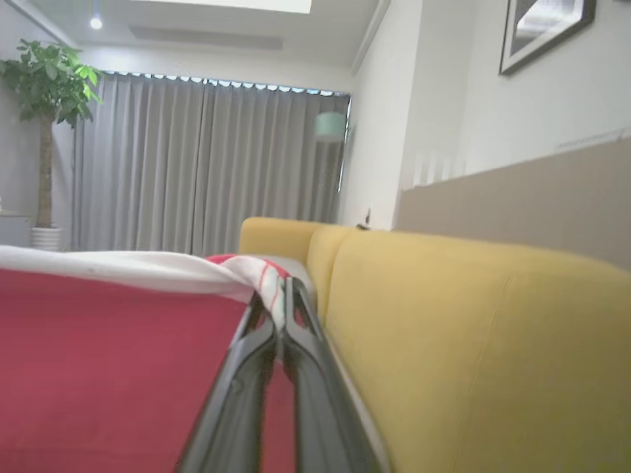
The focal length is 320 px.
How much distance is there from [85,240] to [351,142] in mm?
3042

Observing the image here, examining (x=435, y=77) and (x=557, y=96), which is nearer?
(x=557, y=96)

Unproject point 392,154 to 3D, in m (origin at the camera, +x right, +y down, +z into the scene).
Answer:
(0.421, -0.454, 1.913)

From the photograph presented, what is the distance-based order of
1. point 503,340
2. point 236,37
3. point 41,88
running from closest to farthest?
point 503,340 → point 41,88 → point 236,37

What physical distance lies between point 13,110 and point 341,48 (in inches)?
117.18

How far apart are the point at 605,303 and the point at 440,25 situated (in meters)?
1.726

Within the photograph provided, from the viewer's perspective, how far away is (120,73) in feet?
10.973

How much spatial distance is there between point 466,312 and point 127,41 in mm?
4195

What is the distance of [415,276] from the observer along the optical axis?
0.632 m

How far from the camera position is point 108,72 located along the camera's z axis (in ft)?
10.912

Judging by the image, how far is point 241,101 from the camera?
11.509 ft

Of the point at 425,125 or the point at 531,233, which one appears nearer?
the point at 531,233

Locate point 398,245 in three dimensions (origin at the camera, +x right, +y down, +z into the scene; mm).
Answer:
(206, 24, 846)

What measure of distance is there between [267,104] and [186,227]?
1.592 m

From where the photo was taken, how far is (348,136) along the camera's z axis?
3.512m

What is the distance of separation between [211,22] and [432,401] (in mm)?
3502

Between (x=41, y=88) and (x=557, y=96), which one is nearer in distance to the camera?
(x=557, y=96)

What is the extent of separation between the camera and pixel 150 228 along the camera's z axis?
3431 millimetres

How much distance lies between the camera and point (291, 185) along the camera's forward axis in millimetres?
3595

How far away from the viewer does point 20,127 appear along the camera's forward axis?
257.9cm

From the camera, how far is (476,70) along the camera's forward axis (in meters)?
1.678

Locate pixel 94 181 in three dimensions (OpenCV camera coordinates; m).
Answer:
(-2.428, -0.617, 3.350)

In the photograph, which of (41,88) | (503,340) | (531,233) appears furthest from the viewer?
(41,88)
